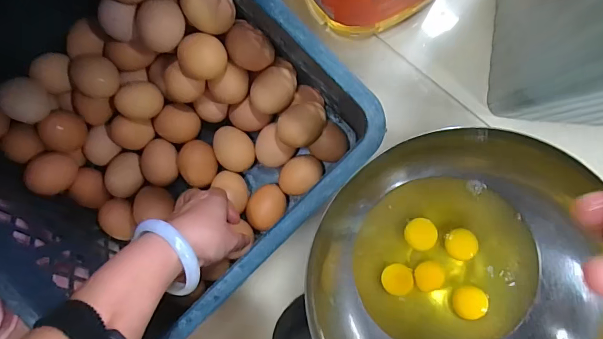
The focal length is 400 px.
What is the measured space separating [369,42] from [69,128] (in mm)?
356

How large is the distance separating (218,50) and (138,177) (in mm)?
186

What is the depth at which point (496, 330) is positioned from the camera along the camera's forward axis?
424mm

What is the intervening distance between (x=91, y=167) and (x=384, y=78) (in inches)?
14.21

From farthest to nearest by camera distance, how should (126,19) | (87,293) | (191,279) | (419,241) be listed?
(419,241) > (126,19) > (191,279) > (87,293)

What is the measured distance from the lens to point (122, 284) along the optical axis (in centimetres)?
26.0

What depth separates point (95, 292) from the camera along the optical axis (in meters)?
0.254

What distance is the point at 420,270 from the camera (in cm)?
44.6

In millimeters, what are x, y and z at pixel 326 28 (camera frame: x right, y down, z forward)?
(30, -169, 480)

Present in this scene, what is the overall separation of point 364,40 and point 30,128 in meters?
0.389

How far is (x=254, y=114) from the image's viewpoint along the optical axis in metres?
0.436

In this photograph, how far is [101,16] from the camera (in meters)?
0.375

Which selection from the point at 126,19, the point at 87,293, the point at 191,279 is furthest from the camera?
the point at 126,19

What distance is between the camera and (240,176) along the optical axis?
0.460m

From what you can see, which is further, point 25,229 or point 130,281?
point 25,229

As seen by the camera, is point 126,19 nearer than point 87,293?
No

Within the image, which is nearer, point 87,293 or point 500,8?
point 87,293

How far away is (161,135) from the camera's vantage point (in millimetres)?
460

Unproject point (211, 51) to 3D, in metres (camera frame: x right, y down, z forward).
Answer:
(-0.085, -0.111, 0.378)

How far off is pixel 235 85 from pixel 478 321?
361 mm

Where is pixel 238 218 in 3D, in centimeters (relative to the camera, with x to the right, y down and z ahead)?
(-6.8, 5.3, 43.4)

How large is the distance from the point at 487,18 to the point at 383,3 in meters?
0.163

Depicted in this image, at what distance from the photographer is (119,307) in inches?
9.94
